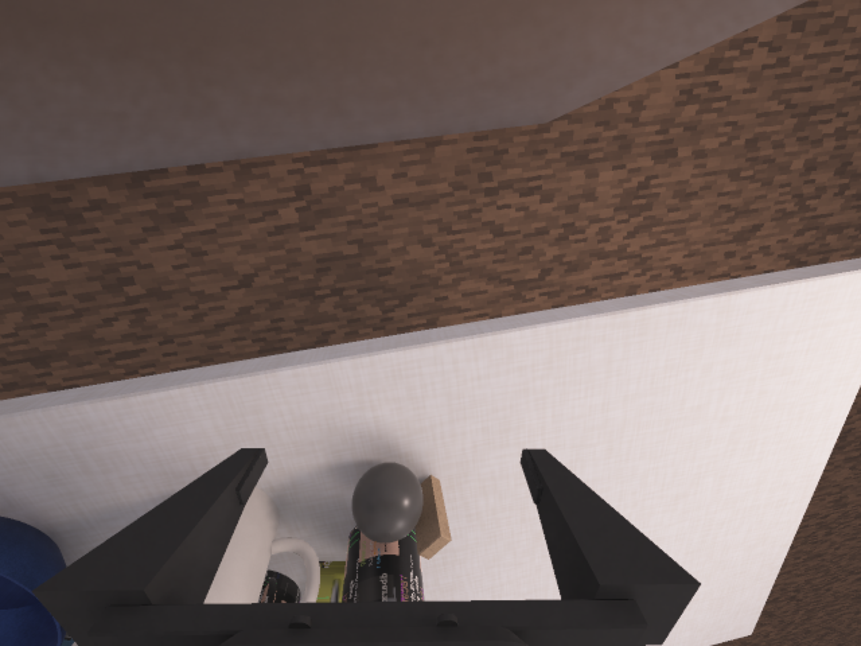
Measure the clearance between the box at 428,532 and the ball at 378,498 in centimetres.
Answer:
approximately 0.4 centimeters
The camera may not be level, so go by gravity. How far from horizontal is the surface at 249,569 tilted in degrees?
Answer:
approximately 88°
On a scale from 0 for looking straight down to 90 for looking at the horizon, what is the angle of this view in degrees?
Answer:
approximately 22°
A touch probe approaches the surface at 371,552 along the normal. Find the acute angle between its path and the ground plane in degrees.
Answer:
approximately 0°
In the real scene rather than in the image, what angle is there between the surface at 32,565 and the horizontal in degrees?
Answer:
approximately 62°
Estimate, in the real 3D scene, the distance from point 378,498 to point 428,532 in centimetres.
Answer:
approximately 5.2 centimeters
